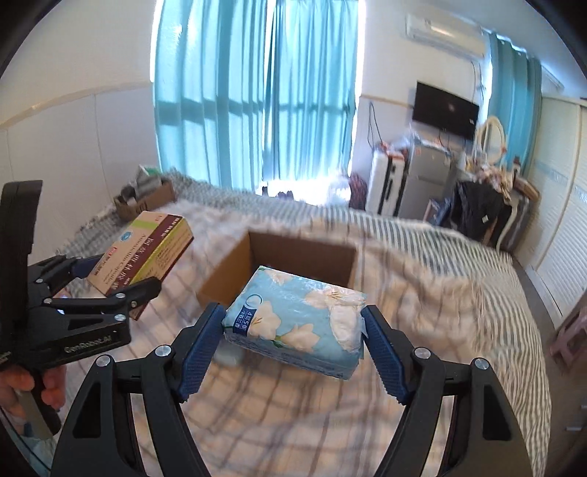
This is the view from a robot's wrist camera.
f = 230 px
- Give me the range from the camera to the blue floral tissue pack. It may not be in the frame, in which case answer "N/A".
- 109 millimetres
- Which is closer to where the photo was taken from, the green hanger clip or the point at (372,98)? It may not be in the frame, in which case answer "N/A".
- N/A
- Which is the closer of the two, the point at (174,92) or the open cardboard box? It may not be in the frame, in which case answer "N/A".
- the open cardboard box
